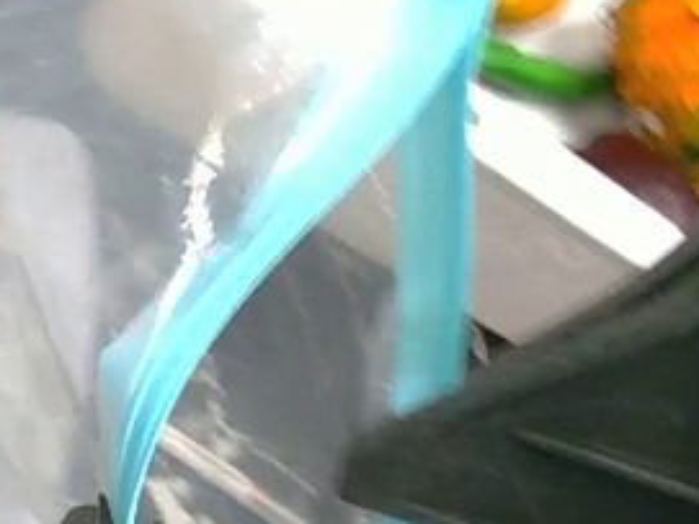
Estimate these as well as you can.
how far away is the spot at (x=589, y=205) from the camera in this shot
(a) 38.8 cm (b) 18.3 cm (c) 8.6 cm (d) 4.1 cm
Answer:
(a)
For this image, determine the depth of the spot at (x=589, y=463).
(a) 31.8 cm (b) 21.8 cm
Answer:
(b)
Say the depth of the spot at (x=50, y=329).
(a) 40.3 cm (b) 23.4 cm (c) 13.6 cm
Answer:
(a)
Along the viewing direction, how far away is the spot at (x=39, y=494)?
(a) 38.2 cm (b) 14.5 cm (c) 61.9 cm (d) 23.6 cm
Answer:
(a)
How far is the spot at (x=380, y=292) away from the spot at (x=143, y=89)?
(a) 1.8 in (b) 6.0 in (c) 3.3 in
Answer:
(b)
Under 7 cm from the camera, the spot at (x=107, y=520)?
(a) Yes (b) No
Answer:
(b)
